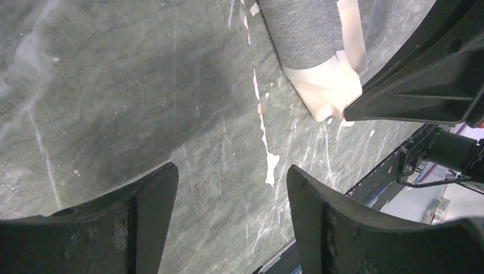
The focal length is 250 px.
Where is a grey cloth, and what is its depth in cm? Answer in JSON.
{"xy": [303, 21], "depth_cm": 15.4}
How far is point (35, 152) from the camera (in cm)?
11.7
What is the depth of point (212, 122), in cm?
17.0
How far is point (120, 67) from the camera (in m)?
0.12
